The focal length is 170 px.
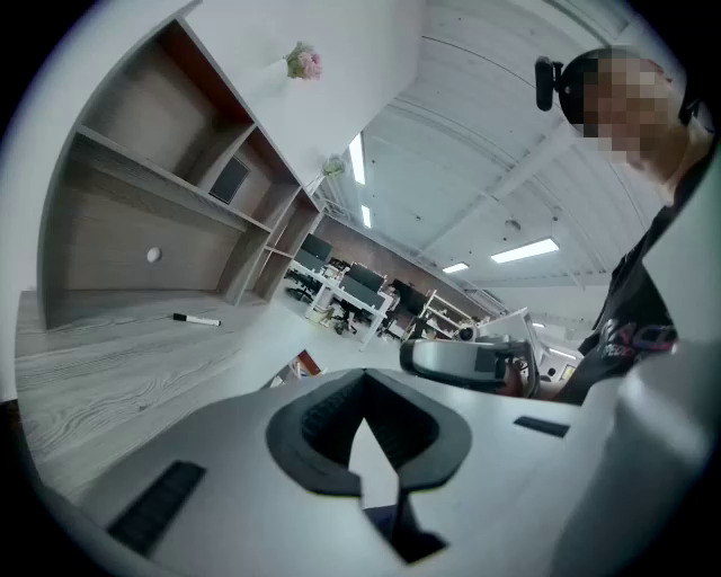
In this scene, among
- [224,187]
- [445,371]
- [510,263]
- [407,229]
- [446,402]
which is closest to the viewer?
[446,402]

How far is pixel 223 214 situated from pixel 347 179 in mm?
3339

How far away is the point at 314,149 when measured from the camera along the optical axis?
0.618m

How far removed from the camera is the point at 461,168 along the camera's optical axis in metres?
1.518

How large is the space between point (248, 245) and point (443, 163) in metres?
2.165

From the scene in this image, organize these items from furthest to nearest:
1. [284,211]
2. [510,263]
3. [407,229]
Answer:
[407,229] > [510,263] > [284,211]

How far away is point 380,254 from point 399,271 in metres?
0.710

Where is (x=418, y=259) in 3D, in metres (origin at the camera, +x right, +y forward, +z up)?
(1.602, 4.596, 0.825)

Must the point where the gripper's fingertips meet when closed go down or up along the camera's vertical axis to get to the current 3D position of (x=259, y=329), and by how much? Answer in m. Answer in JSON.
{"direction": "down", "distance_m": 0.090}

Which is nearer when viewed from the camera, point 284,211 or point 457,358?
point 457,358

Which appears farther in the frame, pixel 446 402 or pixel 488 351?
pixel 488 351

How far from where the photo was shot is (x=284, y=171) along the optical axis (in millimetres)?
475

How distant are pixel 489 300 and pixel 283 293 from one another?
546.2 centimetres

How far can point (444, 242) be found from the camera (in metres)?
3.485

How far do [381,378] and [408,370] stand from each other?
22 millimetres

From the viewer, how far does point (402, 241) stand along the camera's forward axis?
456.6 cm

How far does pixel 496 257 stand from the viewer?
7.291 feet

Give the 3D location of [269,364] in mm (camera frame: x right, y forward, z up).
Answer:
(-254, 414, -210)

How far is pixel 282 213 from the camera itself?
0.542 m

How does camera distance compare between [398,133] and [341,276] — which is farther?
[341,276]

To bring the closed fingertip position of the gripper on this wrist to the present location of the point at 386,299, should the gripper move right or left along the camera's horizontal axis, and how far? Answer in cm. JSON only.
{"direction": "right", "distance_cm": 38.4}

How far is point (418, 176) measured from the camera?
2.125m

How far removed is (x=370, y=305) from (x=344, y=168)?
6.842ft

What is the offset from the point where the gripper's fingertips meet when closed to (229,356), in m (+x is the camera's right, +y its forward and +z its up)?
(-0.331, 0.226, -0.112)

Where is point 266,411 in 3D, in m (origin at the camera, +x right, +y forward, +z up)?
(-0.039, 0.055, -0.050)

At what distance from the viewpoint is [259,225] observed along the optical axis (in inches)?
19.50

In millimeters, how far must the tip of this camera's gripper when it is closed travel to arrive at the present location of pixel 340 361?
2116
